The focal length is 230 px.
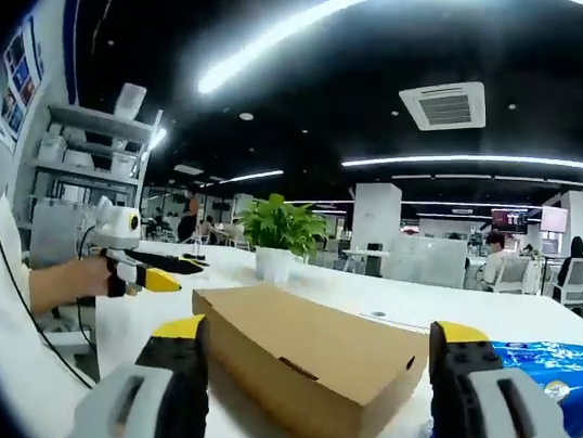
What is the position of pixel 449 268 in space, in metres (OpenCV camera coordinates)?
(0.797, 0.254, 0.941)

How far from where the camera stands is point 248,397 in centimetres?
19.8

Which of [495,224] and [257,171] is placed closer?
[495,224]

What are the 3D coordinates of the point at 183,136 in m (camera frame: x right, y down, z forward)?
(-2.166, -1.626, 3.950)

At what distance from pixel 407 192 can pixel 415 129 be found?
10.265 feet

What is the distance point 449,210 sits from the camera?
4.719m

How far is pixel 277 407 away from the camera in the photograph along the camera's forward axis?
16.0 centimetres

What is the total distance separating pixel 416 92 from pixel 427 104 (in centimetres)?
25.1

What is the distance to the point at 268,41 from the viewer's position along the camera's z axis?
1701 millimetres

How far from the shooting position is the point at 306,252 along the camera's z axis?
0.864 metres

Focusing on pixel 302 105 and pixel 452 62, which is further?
pixel 302 105

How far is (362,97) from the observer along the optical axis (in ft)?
7.828

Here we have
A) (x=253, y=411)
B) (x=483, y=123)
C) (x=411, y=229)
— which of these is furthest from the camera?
(x=411, y=229)

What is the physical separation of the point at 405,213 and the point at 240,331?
608.1cm

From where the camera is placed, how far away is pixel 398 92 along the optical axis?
6.999 ft

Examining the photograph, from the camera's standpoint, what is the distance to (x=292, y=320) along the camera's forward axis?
25.0cm

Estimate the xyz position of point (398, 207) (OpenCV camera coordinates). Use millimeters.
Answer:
(2808, -308, 5558)

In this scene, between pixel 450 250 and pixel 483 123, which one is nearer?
pixel 450 250

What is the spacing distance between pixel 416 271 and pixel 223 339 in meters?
1.117

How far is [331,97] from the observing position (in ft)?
8.232

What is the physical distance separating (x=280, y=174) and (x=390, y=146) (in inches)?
112.44

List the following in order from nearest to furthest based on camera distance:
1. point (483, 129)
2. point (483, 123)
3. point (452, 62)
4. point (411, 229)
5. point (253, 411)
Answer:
point (253, 411)
point (452, 62)
point (483, 123)
point (483, 129)
point (411, 229)

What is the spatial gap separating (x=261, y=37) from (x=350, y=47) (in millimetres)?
850
